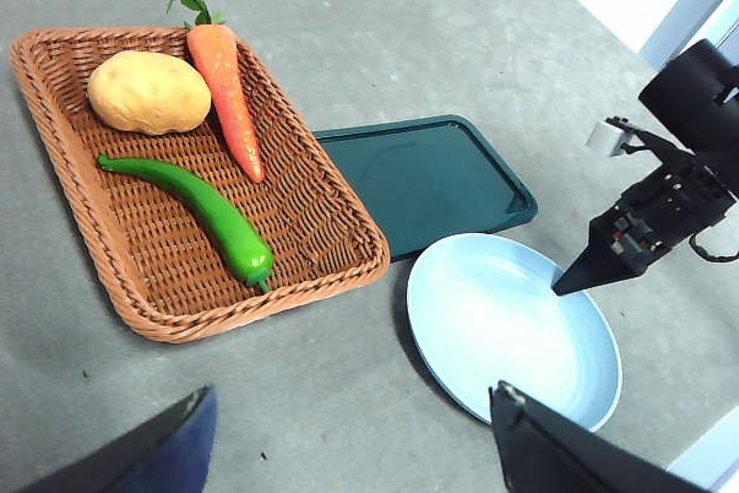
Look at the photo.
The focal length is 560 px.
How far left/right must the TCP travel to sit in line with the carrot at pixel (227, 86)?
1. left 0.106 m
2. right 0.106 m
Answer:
1
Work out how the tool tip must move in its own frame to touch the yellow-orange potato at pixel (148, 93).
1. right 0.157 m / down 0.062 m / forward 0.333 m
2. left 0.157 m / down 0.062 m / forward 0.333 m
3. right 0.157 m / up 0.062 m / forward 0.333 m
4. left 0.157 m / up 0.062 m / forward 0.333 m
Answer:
4
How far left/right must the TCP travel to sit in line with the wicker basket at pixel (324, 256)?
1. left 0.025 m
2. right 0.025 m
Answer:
1
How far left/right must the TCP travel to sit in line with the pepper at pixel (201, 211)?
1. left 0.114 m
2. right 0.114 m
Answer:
1
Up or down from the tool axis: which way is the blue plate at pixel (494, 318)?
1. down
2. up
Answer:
1
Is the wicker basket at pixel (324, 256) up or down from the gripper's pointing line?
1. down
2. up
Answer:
1
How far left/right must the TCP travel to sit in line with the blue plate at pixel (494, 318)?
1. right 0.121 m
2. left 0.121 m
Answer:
1
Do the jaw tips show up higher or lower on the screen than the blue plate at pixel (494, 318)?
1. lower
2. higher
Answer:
1
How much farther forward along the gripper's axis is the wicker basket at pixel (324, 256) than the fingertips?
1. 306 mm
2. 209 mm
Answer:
1
